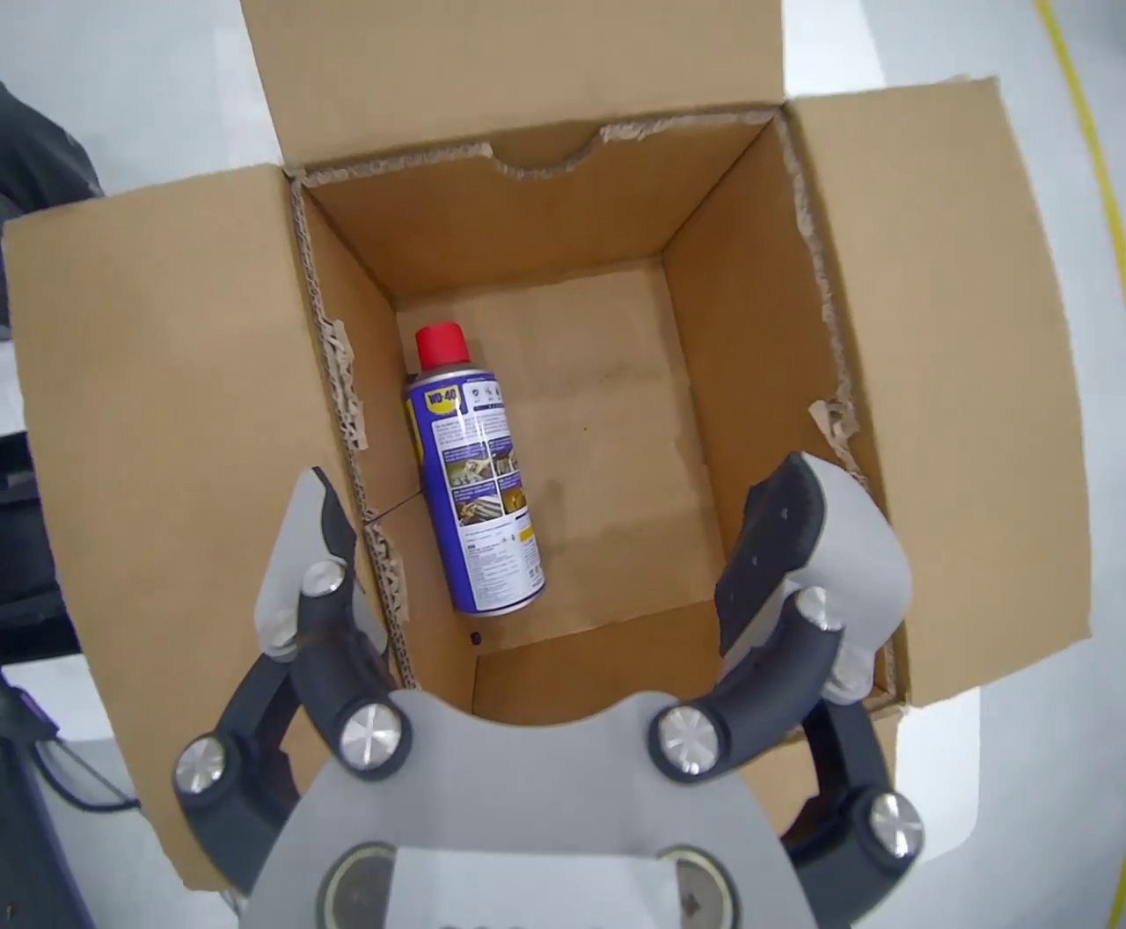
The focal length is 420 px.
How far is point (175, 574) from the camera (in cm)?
15.7
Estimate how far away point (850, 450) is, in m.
0.198
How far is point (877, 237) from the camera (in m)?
0.183
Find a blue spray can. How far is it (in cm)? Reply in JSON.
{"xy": [475, 492], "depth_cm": 26.3}
